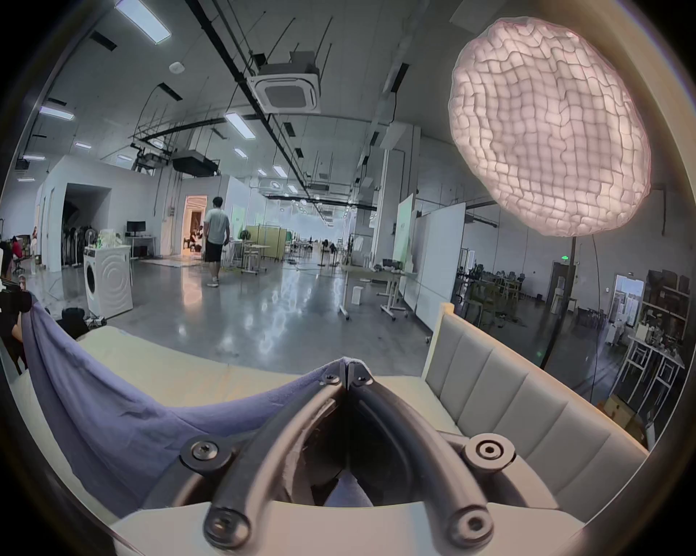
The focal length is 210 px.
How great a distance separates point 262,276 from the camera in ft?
16.279

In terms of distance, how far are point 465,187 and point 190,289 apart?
9.160m

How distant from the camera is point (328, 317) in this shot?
294.3 cm

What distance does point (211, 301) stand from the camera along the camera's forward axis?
2794 millimetres

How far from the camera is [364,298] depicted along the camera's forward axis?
4249mm

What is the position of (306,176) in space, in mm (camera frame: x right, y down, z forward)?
(-1554, -3819, 7046)

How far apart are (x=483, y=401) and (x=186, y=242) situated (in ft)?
27.356

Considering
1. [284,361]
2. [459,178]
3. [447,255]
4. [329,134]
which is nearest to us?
[284,361]

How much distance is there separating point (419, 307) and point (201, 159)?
720.5 cm

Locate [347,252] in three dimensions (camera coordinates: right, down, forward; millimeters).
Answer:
(-26, -842, 6742)

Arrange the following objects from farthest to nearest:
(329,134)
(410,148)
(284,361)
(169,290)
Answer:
(329,134) → (410,148) → (169,290) → (284,361)

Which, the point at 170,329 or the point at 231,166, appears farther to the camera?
the point at 231,166

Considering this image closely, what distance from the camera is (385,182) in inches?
212.85

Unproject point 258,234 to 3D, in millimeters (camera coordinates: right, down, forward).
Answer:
(-2936, -1432, 6255)

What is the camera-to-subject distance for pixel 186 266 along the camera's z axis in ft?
15.393

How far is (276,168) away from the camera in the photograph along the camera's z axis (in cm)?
619.4

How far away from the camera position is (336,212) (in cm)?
679.7

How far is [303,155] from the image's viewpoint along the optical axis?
21.407ft

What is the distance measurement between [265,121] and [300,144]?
118.91 inches

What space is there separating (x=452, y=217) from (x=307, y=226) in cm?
528.3

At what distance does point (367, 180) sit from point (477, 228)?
16.317 feet

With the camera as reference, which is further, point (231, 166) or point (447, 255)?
point (231, 166)

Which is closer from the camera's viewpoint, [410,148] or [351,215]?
[410,148]
